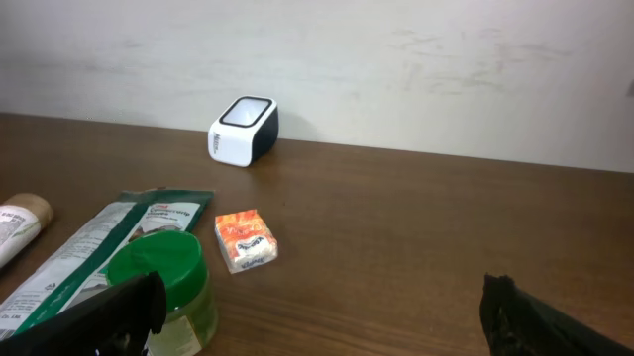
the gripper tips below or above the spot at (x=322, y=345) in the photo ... Above.
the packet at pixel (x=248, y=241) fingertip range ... 25.5 cm.
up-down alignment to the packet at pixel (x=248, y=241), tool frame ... Down: 13.1 cm.
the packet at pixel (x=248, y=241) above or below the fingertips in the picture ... Above.
